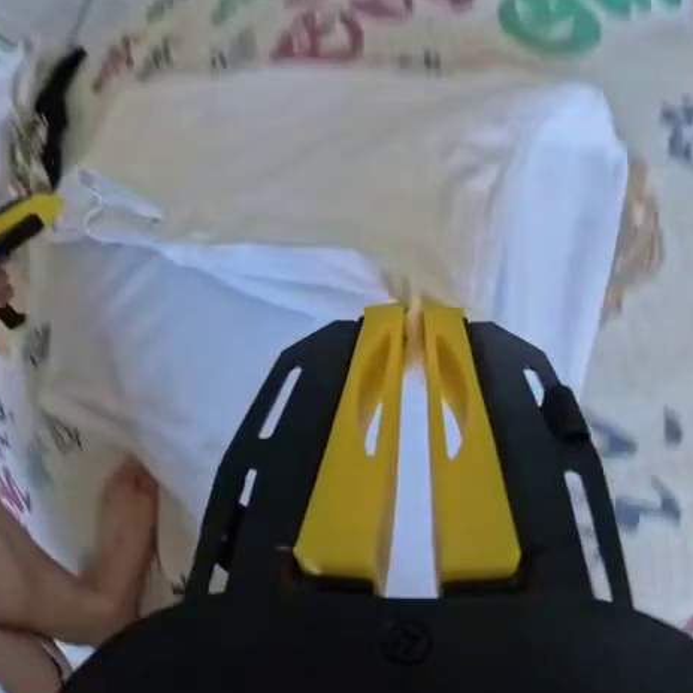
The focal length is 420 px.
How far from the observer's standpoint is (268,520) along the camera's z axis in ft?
0.22

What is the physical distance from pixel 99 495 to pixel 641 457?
1.721ft

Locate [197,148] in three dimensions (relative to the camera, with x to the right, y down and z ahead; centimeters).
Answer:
(-15.6, -19.7, 39.0)

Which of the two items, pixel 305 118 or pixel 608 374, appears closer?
pixel 608 374

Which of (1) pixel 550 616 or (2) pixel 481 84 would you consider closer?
(1) pixel 550 616

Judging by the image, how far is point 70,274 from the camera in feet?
1.55

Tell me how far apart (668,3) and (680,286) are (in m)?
0.27

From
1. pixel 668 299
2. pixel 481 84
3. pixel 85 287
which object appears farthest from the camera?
pixel 85 287

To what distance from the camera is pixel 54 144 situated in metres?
0.53

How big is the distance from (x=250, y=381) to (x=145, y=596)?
0.30m

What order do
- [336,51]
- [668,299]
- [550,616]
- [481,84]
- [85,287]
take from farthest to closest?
[85,287]
[336,51]
[481,84]
[668,299]
[550,616]

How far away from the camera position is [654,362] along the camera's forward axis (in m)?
0.21

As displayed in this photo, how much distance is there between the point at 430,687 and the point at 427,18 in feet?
1.41

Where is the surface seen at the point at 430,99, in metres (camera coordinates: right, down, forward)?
(0.062, -0.195, 0.293)

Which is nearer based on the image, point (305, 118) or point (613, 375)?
point (613, 375)

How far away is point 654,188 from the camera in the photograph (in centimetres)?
22.0

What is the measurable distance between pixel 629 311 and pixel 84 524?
1.968 feet

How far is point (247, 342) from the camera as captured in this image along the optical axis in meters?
0.33

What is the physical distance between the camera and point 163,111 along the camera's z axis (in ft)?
1.41

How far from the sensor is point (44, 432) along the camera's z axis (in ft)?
1.60

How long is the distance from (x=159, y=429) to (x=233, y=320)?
13.2cm

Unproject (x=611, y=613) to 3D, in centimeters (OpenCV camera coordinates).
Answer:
(3.5, 3.8, 4.4)

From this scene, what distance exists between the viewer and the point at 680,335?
207 millimetres
